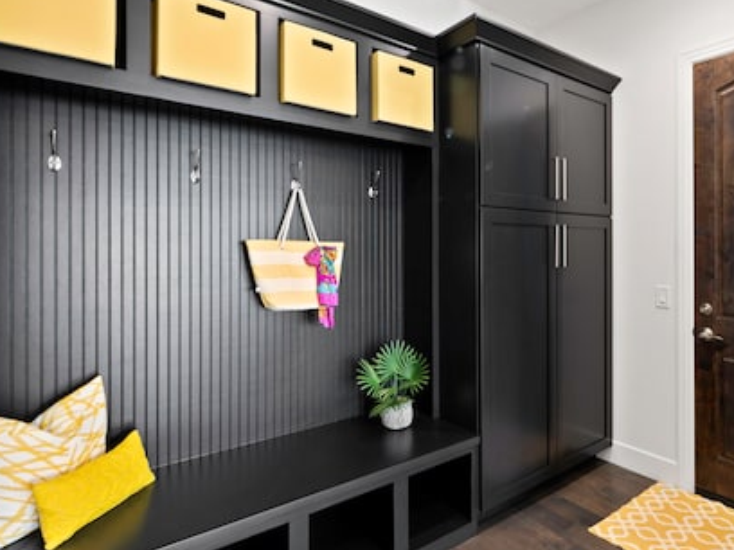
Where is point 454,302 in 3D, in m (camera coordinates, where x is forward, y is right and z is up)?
(2.20, 0.42, -0.12)

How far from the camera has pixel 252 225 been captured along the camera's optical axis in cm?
207

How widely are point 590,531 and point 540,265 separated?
3.97 feet

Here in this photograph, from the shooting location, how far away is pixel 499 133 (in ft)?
6.87

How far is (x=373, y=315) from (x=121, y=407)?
1062 mm

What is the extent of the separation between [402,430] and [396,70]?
1.59 meters

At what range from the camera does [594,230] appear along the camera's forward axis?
254 centimetres

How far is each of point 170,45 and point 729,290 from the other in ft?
8.44

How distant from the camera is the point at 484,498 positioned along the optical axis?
6.98ft

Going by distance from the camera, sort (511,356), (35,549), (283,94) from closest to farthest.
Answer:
(35,549), (283,94), (511,356)

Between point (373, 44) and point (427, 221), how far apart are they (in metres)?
0.83

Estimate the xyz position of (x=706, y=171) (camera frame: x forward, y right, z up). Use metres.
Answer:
(2.18, 1.71, 0.52)

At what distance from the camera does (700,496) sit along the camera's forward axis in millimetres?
2275

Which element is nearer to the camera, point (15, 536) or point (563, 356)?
point (15, 536)

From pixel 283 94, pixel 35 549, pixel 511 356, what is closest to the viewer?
pixel 35 549

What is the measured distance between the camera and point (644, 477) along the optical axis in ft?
8.28

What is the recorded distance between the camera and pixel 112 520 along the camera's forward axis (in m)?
1.61

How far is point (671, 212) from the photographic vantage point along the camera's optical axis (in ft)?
7.69

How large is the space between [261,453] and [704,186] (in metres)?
2.40

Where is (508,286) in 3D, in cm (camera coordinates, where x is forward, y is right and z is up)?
(216, 66, -5)

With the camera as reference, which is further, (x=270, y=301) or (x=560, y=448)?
(x=560, y=448)

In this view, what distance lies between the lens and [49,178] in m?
1.72

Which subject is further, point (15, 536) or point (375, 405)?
point (375, 405)
